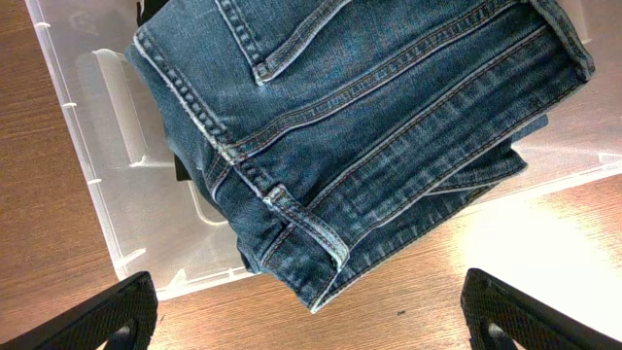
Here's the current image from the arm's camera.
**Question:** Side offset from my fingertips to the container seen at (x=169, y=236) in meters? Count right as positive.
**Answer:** -0.119

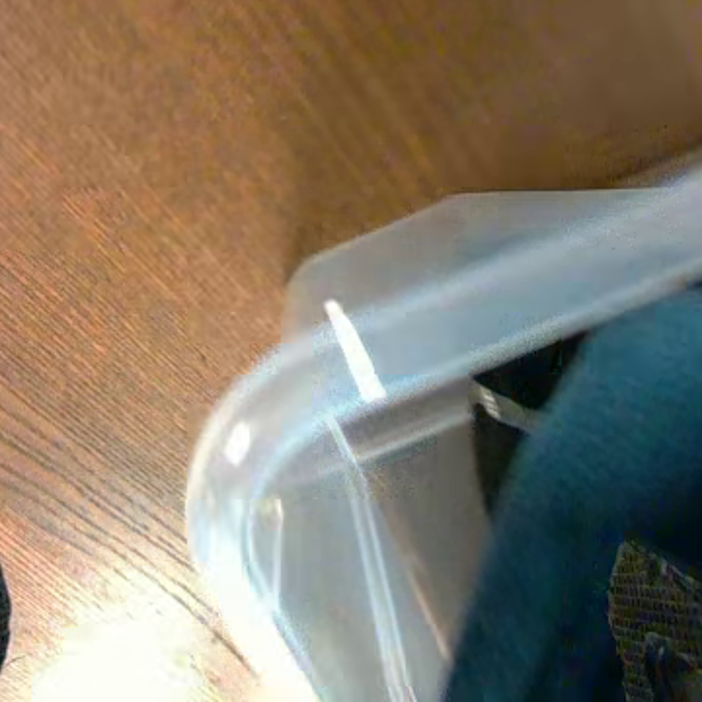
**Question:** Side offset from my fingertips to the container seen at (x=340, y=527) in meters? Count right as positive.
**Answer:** +0.011

